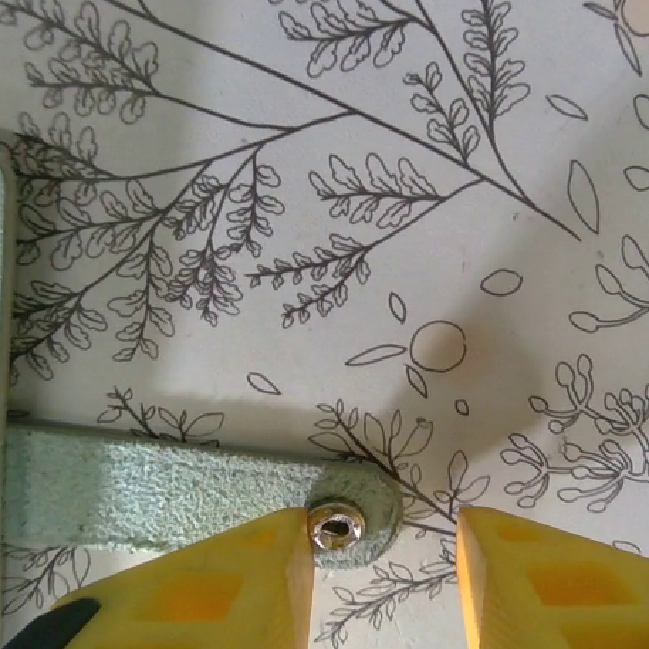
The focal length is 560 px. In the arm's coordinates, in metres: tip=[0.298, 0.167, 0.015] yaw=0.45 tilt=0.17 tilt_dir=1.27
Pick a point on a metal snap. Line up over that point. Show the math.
Metal snap: pixel (335, 524)
Spot straight below the gripper: (388, 531)
Offset right in the picture ≈ -0.008 m
Offset up in the picture ≈ 0.002 m
Picture right, in the arm's axes = (cos(yaw), sin(yaw)) = (cos(0.45), sin(0.45)) = (0.900, 0.435)
Picture up, in the arm's axes = (-sin(yaw), cos(yaw)) = (-0.435, 0.900)
Move = offset right × picture right + offset up × picture up = -0.008 × (0.900, 0.435) + 0.002 × (-0.435, 0.900) = (-0.008, -0.002) m
New position = tip + move = (0.298, 0.167) + (-0.008, -0.002) = (0.290, 0.165) m
Length of the move = √((-0.008)² + (-0.002)²) = 0.008 m
Lined up to begin with (within 0.02 m)? 0.008 < 0.02, so yes
